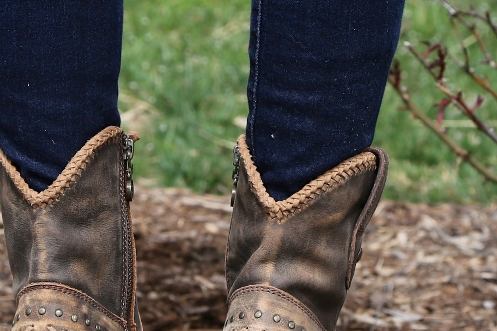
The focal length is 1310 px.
Question: width check, the boot shaft seen at [303, 233] vs 20 cm: is it wider
Yes or no?
Answer: No

Question: distance from camera to the brown leather boot seen at [80, 327]? Report lengths in cm.
Answer: 76.8

